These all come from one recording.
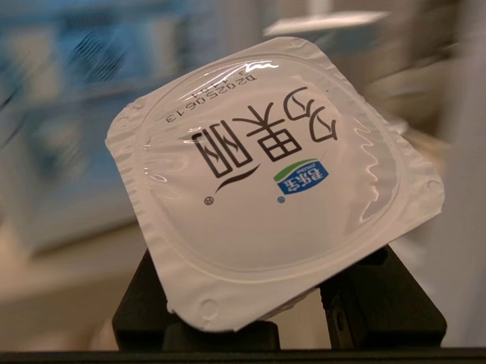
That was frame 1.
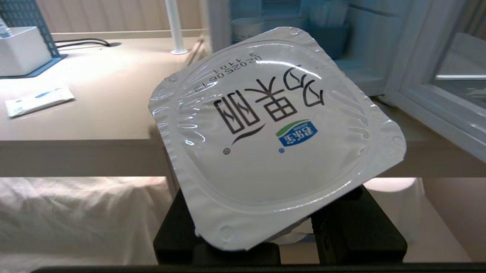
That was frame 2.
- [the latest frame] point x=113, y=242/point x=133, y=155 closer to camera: point x=133, y=155
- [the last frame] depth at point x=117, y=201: 73.7 centimetres
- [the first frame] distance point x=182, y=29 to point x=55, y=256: 39.7 centimetres
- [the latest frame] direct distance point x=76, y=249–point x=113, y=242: 13.4 centimetres
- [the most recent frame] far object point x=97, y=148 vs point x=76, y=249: point x=76, y=249
